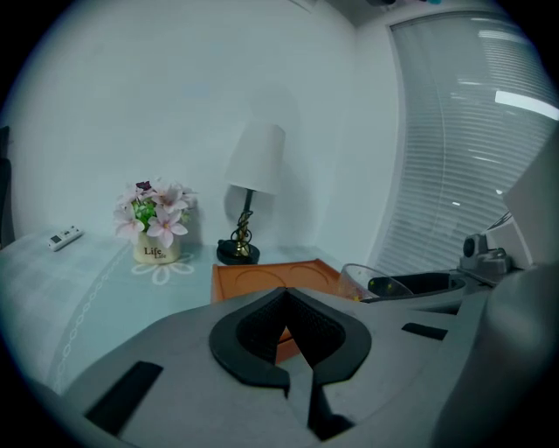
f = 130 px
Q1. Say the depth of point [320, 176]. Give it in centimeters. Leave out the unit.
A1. 56.1

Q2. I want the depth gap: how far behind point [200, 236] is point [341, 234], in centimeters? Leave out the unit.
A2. 17.3

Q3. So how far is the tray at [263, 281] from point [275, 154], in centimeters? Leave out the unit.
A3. 27.7

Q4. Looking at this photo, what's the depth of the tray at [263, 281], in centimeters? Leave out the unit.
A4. 20.4

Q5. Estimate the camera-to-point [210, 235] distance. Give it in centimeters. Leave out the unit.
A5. 39.8

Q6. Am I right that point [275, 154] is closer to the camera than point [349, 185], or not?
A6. Yep

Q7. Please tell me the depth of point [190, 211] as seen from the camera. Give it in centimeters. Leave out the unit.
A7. 35.1

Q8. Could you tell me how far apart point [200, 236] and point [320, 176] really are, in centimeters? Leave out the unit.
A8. 53.4

